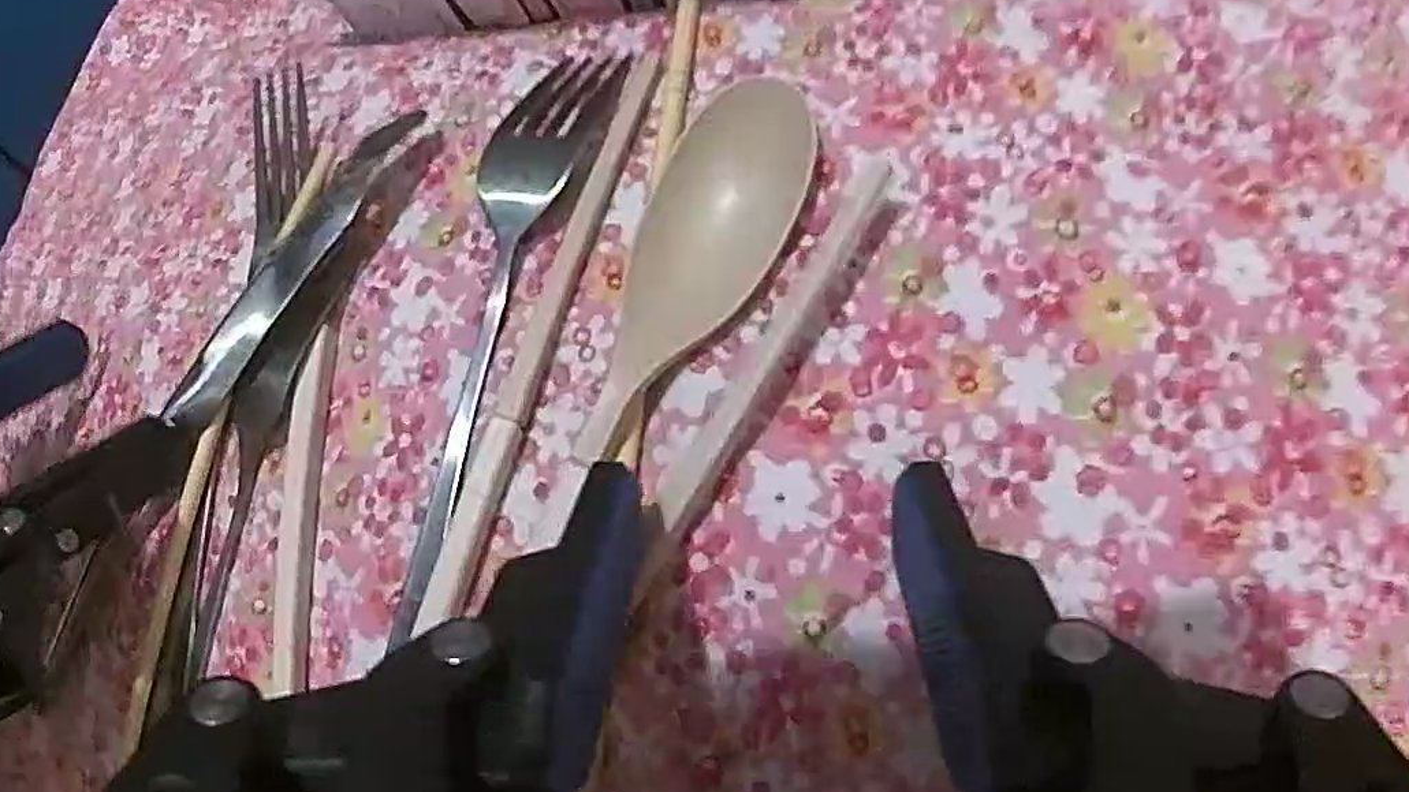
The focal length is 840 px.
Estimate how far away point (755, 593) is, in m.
0.128
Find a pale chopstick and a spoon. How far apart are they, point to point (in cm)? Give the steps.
Pale chopstick: at (500, 432), depth ≈ 14.8 cm
Spoon: at (729, 197), depth ≈ 15.4 cm
Difference in the image plane ≈ 6.0 cm
Depth difference = 15.4 − 14.8 = 0.6 cm
Straight-line distance = √(difference in the image plane² + depth difference²) = √(6.0² + 0.6²) = 6.0 cm
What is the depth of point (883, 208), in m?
0.154
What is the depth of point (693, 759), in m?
0.117
